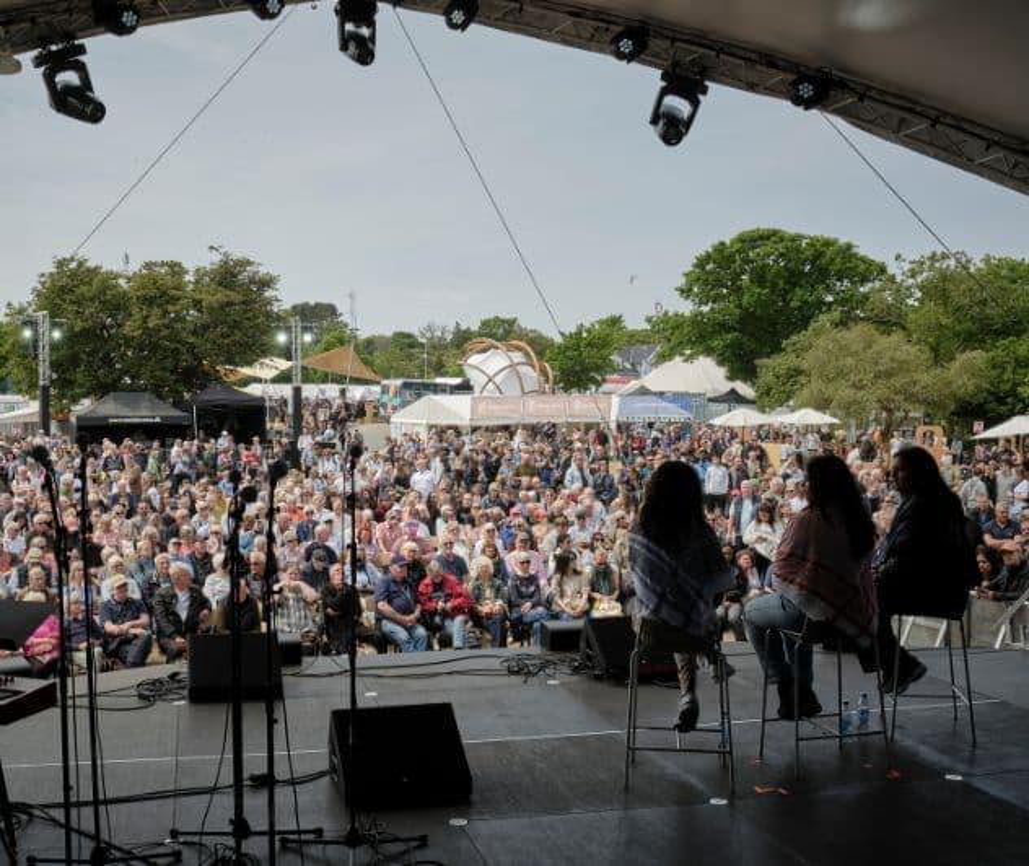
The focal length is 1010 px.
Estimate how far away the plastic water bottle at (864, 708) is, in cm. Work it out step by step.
Edge pixels: (863, 692), (863, 730)
True size ≈ 15.0 cm
Size in the image = 730 - 692 = 38 px
Depth = focal length × true size / size in the image = 1010 × 15.0 / 38 = 398.7 cm
